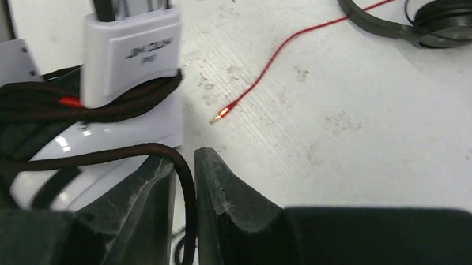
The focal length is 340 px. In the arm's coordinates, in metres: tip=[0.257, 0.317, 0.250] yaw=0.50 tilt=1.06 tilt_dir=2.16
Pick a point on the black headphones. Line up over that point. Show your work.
Black headphones: pixel (460, 19)
Going straight down, the gripper lands at: (221, 165)
Gap right in the picture ≈ 0.227 m
Gap up in the picture ≈ 0.131 m
Picture right, in the arm's axes = (cos(yaw), sin(yaw)) = (cos(0.50), sin(0.50)) = (0.878, 0.479)
Picture up, in the arm's axes = (-sin(yaw), cos(yaw)) = (-0.479, 0.878)
Move = gap right × picture right + gap up × picture up = 0.227 × (0.878, 0.479) + 0.131 × (-0.479, 0.878) = (0.137, 0.224) m
Goal = tip + move = (0.257, 0.317) + (0.137, 0.224) = (0.394, 0.541) m
Distance to move = √(0.137² + 0.224²) = 0.263 m
Already lined up (within 0.02 m)? 0.263 ≥ 0.02, so no
